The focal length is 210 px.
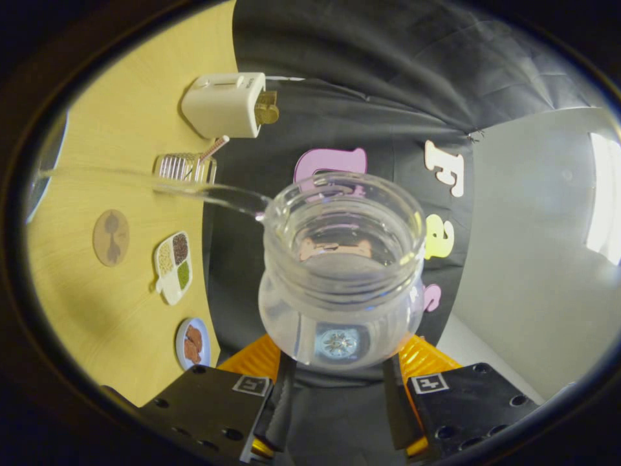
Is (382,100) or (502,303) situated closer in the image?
(382,100)

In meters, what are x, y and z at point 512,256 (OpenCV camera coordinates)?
(1.432, 0.180, 0.992)

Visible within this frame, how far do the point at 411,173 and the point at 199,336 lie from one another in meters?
1.09

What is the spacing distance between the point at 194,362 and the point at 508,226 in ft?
6.16

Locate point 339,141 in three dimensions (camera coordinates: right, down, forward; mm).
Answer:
(110, -453, 830)

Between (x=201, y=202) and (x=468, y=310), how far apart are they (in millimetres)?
2061

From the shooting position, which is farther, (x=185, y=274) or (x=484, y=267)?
(x=484, y=267)

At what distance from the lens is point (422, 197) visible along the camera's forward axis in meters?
0.90

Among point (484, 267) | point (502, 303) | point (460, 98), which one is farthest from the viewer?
point (484, 267)

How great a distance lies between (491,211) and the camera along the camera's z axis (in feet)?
3.85

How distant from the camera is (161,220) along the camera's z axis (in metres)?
0.35

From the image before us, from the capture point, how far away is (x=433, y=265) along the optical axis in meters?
0.90

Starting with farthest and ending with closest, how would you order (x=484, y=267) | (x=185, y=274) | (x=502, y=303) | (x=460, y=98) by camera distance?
(x=484, y=267) > (x=502, y=303) > (x=460, y=98) > (x=185, y=274)

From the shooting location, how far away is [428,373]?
0.06m

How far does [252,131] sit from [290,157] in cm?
37.3

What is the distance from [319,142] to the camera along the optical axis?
0.81 meters

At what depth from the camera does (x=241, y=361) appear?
86 mm

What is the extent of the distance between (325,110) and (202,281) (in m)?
0.91

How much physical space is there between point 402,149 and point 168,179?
969mm

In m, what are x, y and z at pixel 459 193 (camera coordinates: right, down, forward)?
(0.830, -0.273, 0.966)

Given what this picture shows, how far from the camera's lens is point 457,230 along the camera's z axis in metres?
0.95

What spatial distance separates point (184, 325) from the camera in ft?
1.21

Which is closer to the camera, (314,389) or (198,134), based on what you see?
(198,134)
